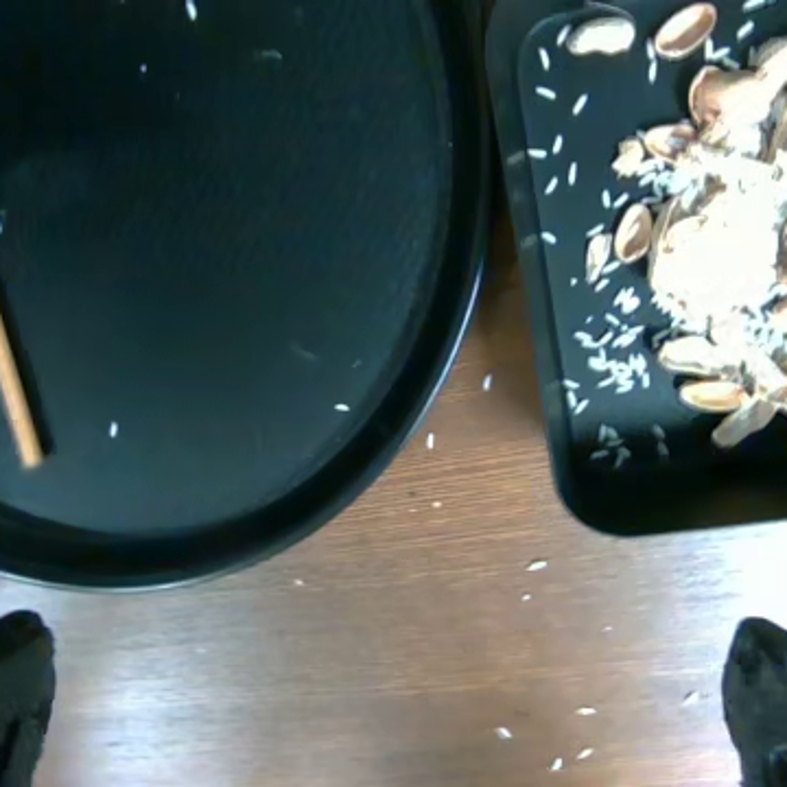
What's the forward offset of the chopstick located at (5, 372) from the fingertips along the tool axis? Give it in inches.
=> 8.6
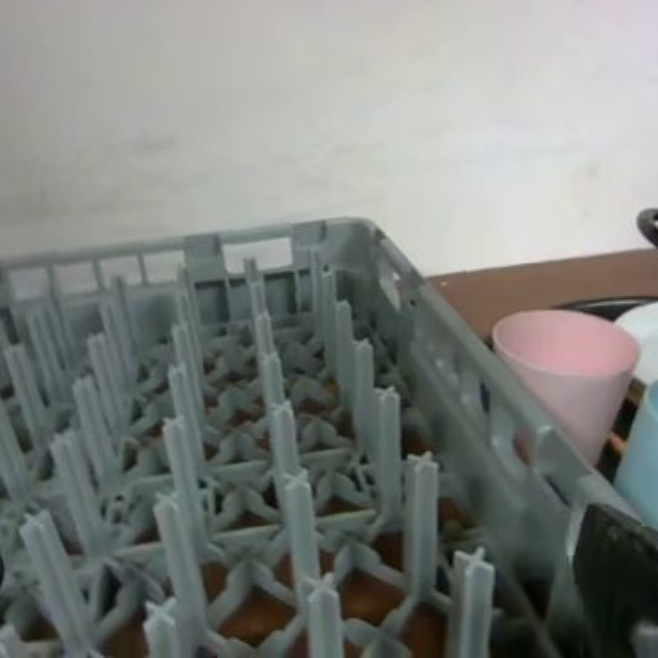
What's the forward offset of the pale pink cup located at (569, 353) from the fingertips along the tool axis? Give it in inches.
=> 9.8
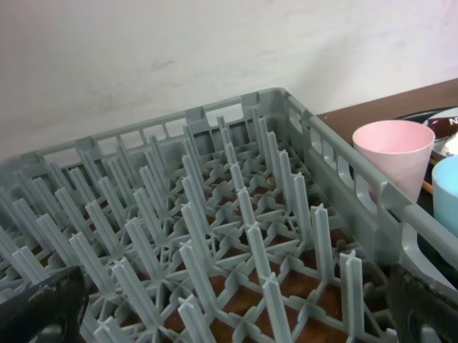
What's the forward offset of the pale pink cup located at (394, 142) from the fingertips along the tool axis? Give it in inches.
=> 10.0
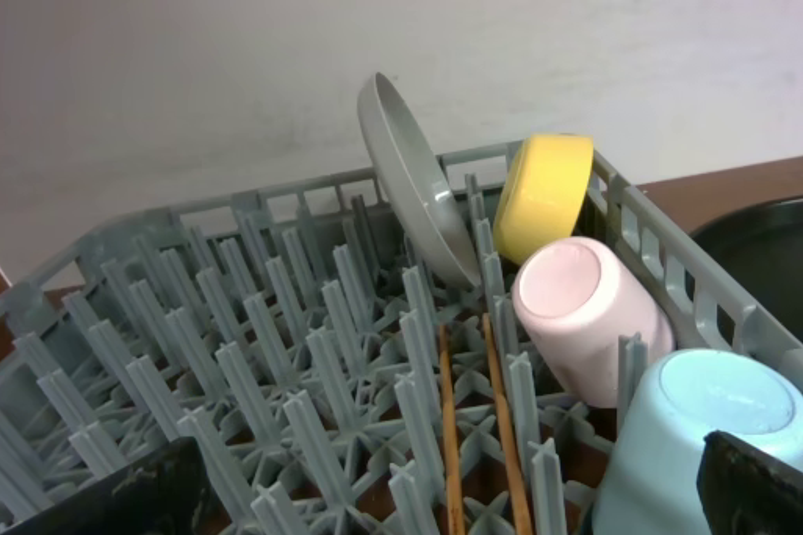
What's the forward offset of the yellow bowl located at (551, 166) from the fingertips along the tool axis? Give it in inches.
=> 11.5
